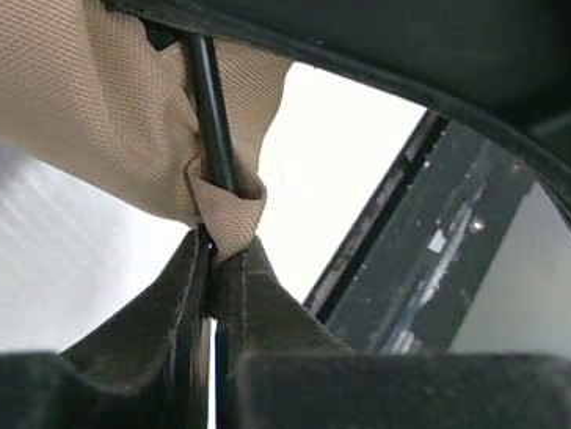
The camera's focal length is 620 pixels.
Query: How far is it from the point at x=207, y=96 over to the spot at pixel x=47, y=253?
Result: Around 11.1 centimetres
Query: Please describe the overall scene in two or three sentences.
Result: Tan cloth extends from the upper left towards the centre, where its gathered end meets the dark jaws of a gripper. A curved black object crosses the top right, and a slim black rod runs down in front of the cloth. Behind them are a bright white surface and a dark, scuffed strip running diagonally on the right.
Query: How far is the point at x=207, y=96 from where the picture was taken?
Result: Around 12.8 centimetres
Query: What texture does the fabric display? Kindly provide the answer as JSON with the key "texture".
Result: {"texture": "fine woven or waffle-like grid"}
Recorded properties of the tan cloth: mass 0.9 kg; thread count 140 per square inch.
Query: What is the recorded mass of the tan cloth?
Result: 0.9 kg
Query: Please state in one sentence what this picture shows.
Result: The picture shows a close view of a dark gripper at a piece of tan fabric, with a black rod in front of the cloth and a bright white surface behind it.
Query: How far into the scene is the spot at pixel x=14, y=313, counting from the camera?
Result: Around 20.4 centimetres
